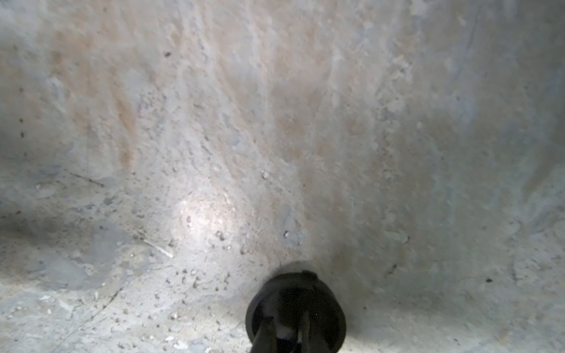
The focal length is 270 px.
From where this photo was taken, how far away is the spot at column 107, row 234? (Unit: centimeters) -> 10.2 cm
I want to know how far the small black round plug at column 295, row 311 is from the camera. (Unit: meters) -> 0.096 m
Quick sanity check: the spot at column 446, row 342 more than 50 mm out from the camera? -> yes
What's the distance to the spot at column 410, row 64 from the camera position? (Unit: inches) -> 3.2 in
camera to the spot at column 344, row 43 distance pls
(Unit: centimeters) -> 8.0 cm
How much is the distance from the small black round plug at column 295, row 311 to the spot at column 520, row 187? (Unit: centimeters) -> 8.5 cm
